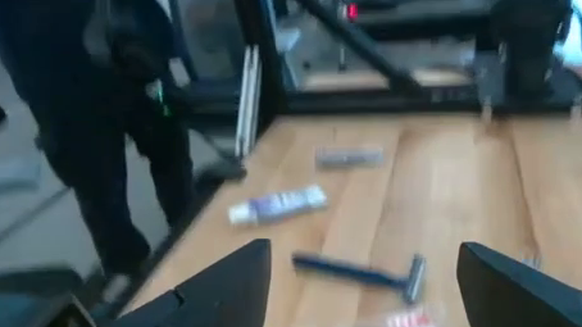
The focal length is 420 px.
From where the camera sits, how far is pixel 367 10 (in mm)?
891

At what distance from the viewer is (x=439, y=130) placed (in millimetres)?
524

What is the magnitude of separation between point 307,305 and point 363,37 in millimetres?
370

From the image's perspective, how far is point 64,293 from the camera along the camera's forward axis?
31.4 cm

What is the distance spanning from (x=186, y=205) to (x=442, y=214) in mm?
284

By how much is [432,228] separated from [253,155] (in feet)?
0.881

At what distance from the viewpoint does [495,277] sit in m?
0.081

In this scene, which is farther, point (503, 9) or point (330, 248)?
point (503, 9)

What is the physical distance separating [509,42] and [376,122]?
195 millimetres

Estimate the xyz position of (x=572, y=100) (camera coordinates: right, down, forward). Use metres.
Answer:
(0.350, -0.079, 0.485)

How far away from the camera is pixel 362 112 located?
60.0 cm

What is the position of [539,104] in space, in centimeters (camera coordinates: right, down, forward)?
(31.5, -7.5, 50.0)

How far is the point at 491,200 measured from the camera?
0.383 metres

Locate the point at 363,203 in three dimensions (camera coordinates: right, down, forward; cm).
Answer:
(7.5, 4.1, 42.1)

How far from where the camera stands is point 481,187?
404mm

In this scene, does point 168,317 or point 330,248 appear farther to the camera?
point 330,248

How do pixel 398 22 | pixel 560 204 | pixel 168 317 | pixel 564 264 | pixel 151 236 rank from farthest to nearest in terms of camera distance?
pixel 398 22 → pixel 151 236 → pixel 560 204 → pixel 564 264 → pixel 168 317

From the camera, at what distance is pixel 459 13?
80.2cm

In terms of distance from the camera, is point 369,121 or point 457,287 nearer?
point 457,287

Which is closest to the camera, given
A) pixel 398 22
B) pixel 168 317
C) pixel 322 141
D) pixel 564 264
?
pixel 168 317

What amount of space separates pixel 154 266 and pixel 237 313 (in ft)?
1.135

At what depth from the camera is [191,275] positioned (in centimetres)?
37.8

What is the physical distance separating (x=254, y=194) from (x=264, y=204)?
0.054m
